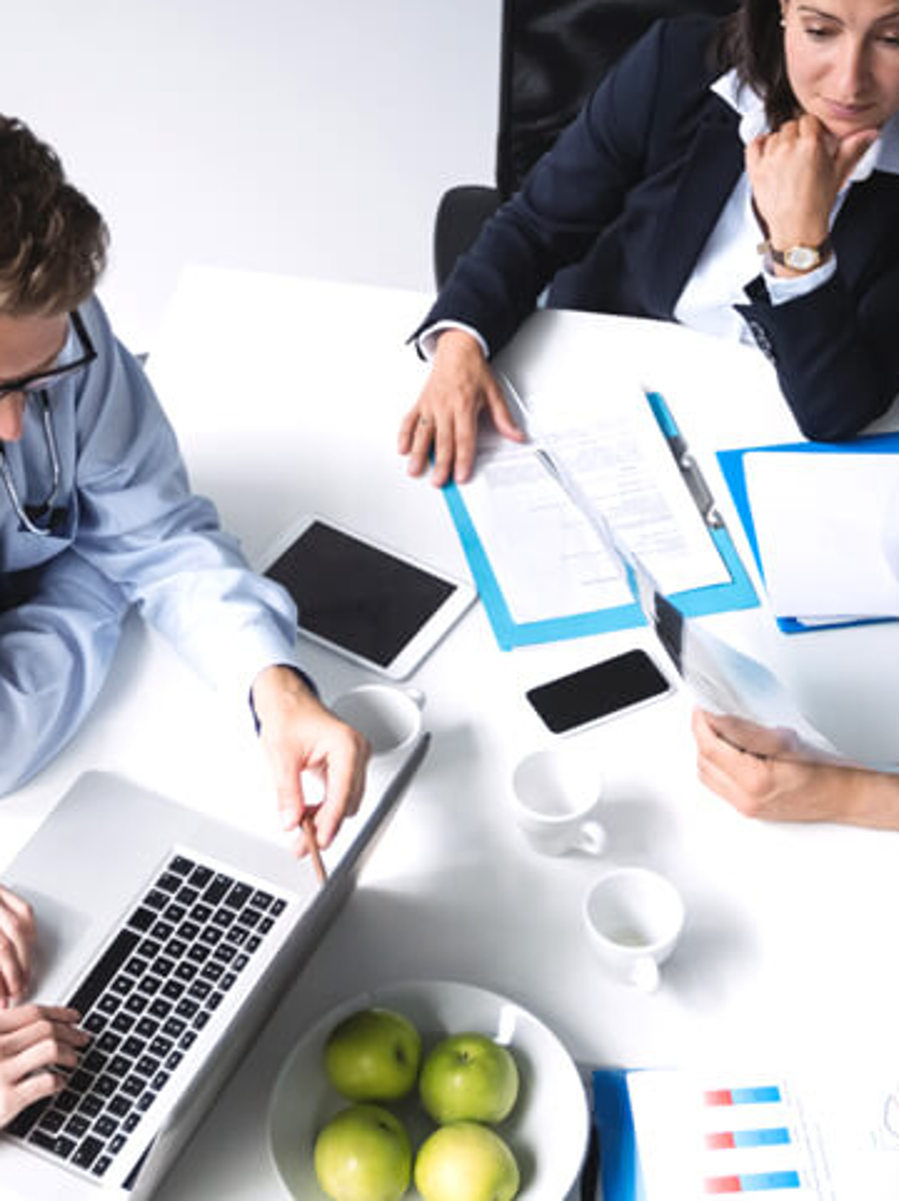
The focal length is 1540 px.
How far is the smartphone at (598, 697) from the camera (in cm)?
153.4
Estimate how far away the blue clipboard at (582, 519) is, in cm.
164.4
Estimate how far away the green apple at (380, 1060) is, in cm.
119.3
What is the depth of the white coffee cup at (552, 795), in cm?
141.0
